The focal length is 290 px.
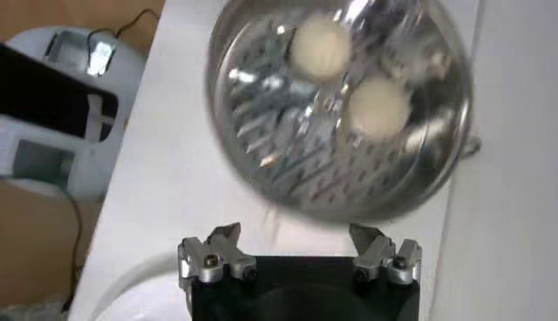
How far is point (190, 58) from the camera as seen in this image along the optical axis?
1.636 feet

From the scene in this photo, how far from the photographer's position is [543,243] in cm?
54.5

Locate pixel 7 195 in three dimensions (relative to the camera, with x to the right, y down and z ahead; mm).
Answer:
(-1065, 132, 1099)

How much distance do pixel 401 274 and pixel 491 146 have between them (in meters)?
0.537

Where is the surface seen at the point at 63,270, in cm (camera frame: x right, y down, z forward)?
(-85.6, 42.6, 110.5)

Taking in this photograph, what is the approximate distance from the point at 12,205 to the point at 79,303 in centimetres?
98.3

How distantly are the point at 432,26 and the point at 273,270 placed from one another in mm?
330

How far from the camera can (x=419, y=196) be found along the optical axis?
303 millimetres

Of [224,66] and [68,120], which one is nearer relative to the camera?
[224,66]

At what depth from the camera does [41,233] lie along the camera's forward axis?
3.624 ft

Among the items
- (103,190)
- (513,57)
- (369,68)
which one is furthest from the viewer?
(103,190)

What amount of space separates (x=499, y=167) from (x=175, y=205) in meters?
0.604

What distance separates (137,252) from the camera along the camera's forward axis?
45.9 cm

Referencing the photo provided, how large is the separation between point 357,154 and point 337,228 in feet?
0.378

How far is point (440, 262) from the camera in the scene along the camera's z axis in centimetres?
52.5

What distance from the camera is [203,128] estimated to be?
49.0cm

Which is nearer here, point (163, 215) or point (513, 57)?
point (163, 215)

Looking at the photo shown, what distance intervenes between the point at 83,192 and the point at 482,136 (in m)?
1.121

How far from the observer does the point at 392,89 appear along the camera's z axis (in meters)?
0.341

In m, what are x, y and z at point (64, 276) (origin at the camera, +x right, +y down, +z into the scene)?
(-0.849, 0.449, 1.104)

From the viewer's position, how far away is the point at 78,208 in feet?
3.689

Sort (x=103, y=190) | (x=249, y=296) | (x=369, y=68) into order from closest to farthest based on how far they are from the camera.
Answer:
(x=249, y=296) < (x=369, y=68) < (x=103, y=190)

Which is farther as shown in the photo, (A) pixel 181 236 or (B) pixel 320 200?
(A) pixel 181 236
